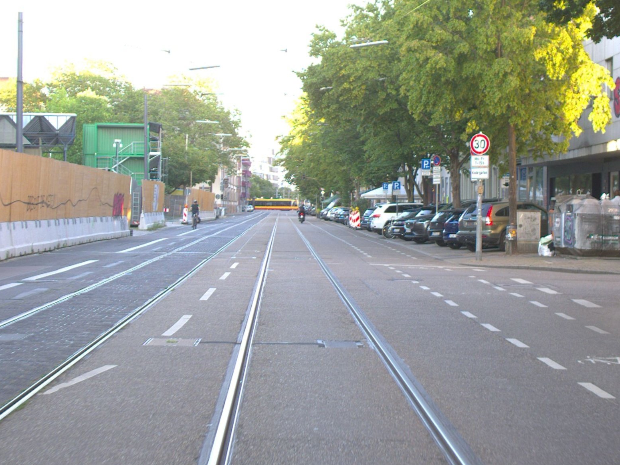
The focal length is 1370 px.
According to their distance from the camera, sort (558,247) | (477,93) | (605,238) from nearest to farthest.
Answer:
(605,238), (558,247), (477,93)

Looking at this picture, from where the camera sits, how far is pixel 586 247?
38.3m

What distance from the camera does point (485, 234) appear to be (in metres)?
46.0

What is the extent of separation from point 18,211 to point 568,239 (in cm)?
1576

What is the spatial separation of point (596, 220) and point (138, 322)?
23.1m

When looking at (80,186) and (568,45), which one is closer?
(568,45)

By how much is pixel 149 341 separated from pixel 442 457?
21.7 ft

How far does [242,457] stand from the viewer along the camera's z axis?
8142 millimetres

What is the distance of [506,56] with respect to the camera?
3821cm

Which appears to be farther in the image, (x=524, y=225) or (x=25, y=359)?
(x=524, y=225)

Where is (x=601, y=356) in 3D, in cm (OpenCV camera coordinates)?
(298, 127, 1414)

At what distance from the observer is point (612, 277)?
27813 mm

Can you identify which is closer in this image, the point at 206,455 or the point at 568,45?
the point at 206,455

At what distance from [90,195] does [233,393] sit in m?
42.4

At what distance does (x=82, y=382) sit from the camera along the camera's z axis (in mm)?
11178

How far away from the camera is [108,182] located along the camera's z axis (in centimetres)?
5711

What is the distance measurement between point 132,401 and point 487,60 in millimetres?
30630

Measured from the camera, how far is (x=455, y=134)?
54873 millimetres

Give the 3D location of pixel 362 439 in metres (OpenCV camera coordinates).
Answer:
(0.34, 1.30, 8.71)

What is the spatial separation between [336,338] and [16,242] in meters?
24.1

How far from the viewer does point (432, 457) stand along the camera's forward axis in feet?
27.0

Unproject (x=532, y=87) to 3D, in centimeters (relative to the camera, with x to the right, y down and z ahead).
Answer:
(649, -421, 4032)

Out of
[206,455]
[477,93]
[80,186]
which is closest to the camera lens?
[206,455]
